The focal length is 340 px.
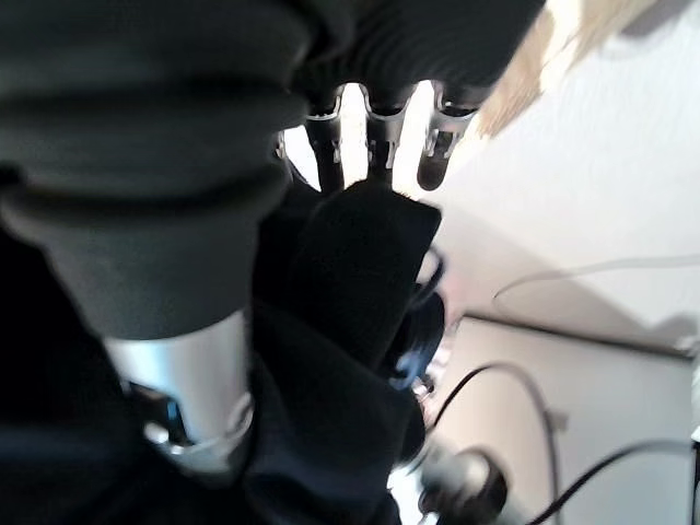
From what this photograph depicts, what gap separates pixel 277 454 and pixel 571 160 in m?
0.430

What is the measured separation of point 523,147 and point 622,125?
0.087 metres

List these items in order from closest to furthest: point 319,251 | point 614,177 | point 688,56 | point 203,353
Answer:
point 203,353 → point 319,251 → point 688,56 → point 614,177

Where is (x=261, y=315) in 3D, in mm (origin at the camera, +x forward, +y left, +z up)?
(88, 18, -9)

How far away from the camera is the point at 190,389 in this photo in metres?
0.068

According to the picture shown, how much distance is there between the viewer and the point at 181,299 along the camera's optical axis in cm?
5.8

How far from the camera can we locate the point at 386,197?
0.117m

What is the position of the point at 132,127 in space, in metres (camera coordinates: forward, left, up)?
(0.043, 0.025, 0.019)

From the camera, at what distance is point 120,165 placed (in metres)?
0.045

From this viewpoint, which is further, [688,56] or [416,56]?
[688,56]

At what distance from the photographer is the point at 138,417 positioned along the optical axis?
72 millimetres

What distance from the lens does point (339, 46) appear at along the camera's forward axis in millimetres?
64

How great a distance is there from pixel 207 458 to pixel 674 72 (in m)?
0.408

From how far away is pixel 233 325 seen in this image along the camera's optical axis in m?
0.067

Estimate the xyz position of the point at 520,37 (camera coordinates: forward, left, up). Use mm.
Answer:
(73, -39, 51)

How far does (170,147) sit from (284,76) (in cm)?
2.1

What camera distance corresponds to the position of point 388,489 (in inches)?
3.82

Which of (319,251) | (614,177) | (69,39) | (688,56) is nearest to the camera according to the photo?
(69,39)

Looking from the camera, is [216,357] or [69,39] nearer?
[69,39]

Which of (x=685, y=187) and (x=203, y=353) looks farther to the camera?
(x=685, y=187)

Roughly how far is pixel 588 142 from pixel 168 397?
0.432m

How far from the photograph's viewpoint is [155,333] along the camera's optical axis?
61 millimetres
